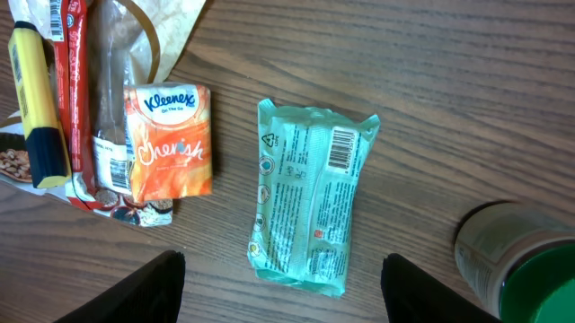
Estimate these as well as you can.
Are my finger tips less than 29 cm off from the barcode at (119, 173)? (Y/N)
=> Y
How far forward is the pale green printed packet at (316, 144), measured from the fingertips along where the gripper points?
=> 102 mm
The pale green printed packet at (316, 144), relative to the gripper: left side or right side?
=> Right
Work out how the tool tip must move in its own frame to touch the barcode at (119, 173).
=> Left by 117 mm; down by 22 mm; forward by 109 mm
